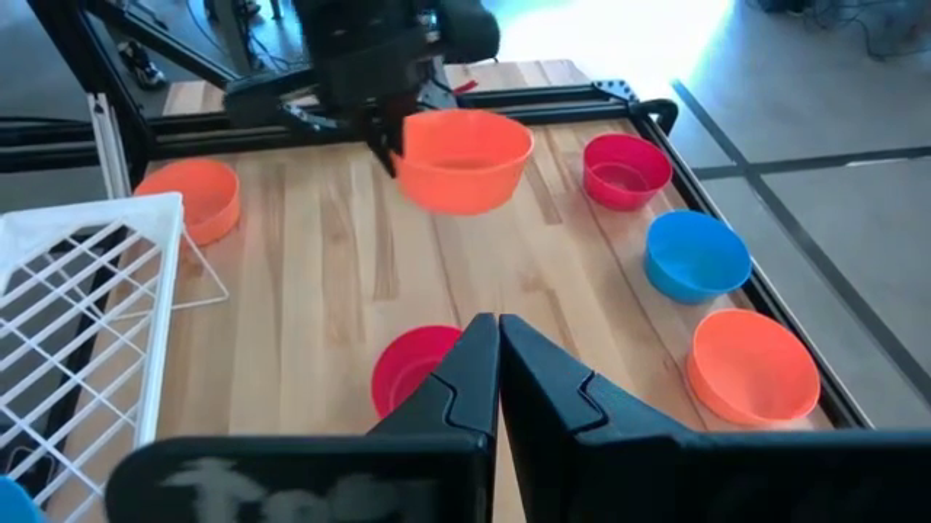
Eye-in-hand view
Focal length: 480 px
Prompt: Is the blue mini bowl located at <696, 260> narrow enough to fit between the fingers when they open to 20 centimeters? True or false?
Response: true

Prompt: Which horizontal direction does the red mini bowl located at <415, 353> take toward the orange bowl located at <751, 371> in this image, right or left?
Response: right

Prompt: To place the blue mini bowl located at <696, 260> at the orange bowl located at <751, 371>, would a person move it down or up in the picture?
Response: down

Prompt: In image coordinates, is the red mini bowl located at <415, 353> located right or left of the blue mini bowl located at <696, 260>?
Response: left

